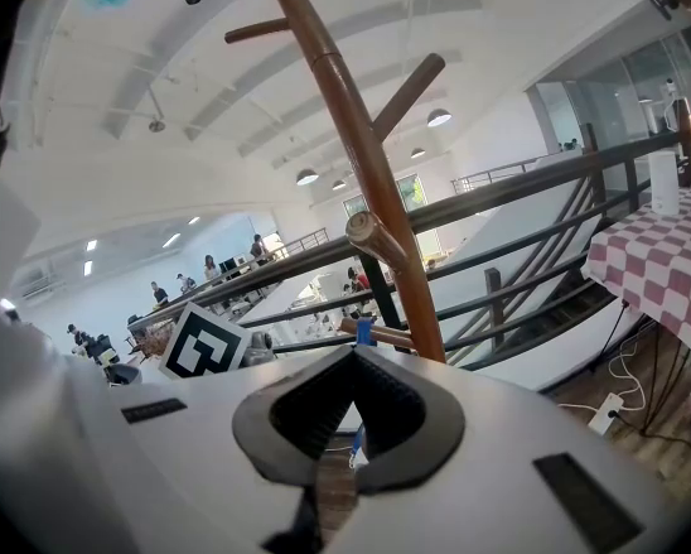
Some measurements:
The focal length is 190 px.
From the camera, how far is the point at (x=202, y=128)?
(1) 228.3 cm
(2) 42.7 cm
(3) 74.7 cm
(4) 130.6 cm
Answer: (1) 228.3 cm
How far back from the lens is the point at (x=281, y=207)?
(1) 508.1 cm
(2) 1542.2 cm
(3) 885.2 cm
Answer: (1) 508.1 cm
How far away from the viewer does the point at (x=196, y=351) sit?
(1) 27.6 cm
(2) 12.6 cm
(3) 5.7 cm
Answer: (2) 12.6 cm
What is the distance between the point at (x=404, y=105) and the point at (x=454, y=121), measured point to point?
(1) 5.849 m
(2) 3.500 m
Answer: (1) 5.849 m
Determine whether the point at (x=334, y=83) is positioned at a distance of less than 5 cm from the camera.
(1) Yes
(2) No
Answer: (2) No
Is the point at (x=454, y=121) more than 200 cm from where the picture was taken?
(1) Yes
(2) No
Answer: (1) Yes
